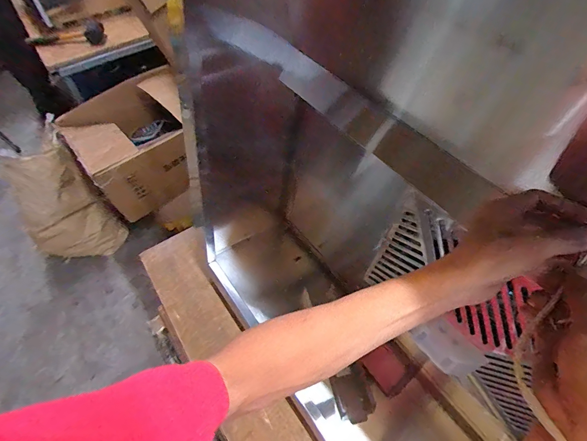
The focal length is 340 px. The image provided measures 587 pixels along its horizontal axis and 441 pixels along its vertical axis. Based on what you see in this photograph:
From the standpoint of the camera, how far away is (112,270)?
5.540 ft

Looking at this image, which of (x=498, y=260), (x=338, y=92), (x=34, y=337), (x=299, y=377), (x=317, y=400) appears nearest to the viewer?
(x=498, y=260)

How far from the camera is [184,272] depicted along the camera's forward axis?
88.3cm

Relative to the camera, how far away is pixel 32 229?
5.205ft

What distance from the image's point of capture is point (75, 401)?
0.829 ft

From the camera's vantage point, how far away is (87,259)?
169.0 cm

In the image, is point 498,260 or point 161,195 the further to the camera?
point 161,195

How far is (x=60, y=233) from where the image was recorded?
1589mm

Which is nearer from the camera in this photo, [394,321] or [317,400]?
[394,321]

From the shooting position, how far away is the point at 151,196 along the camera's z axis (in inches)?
61.91

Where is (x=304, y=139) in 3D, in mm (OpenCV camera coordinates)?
(26, -197, 816)

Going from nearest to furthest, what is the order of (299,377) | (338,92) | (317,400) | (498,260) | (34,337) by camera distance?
(498,260) < (299,377) < (338,92) < (317,400) < (34,337)

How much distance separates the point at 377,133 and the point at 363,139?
36 mm

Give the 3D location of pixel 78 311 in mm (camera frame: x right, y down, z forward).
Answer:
(-992, 419, 1554)

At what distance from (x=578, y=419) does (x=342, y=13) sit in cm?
69.3

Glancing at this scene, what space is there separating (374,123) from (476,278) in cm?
64.7

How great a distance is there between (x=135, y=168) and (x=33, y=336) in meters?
0.891

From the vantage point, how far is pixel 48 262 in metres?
1.627

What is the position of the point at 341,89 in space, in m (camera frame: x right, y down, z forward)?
(0.108, -0.295, 0.758)

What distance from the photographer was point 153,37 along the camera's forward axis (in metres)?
1.417

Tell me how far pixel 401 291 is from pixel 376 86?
640mm

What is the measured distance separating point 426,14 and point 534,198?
1.892 ft

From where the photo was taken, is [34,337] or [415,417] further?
[34,337]
